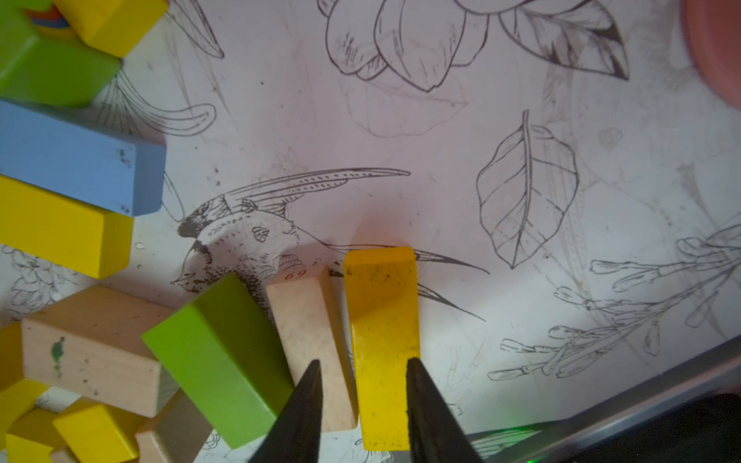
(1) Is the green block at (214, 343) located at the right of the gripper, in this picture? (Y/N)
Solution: N
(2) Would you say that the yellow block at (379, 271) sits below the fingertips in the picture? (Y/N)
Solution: N
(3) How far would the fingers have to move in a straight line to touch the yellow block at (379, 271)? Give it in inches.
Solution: 1.4 inches
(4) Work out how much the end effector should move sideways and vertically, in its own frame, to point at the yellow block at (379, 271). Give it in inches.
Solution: 0.2 inches to the right, 1.1 inches up
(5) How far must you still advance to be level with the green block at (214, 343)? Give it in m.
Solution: 0.009 meters
